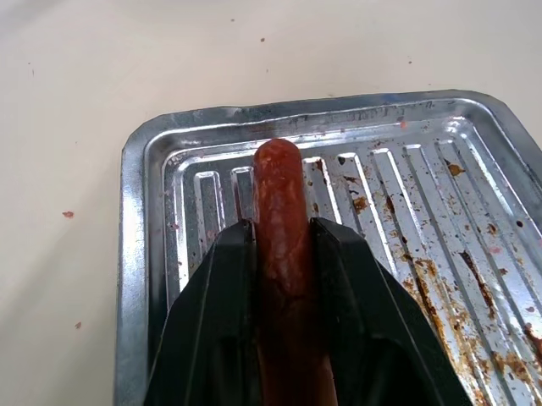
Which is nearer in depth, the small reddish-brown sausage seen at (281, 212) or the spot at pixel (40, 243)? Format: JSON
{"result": "small reddish-brown sausage seen at (281, 212)"}

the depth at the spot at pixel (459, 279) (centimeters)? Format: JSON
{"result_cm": 10.8}

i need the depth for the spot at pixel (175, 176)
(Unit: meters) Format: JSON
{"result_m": 0.115}

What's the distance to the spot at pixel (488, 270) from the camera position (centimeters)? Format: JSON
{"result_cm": 11.0}

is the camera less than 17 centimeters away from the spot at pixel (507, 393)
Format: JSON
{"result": true}

